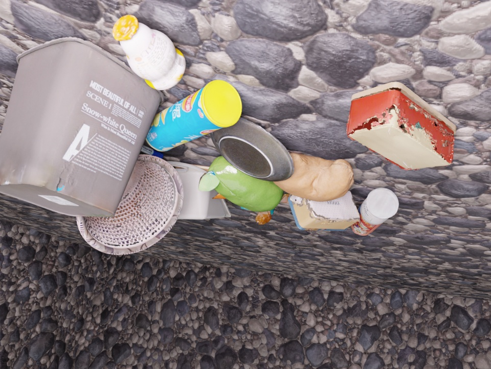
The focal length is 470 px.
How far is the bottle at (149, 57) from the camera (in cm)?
60.3
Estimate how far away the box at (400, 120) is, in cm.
68.7
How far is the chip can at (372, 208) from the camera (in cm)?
113.5
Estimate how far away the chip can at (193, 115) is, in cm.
77.9
